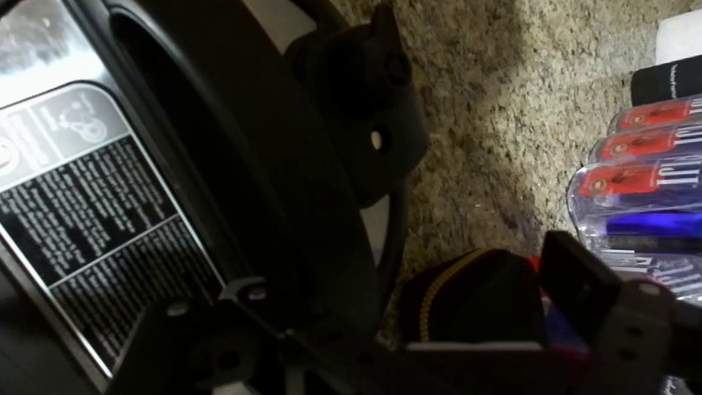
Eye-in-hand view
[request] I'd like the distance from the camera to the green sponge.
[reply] No green sponge in view, so I can't say.
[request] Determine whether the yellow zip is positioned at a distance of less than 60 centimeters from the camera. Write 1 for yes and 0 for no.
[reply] 1
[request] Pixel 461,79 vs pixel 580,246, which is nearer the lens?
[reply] Pixel 580,246
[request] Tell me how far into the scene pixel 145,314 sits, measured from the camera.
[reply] Roughly 10.4 centimeters
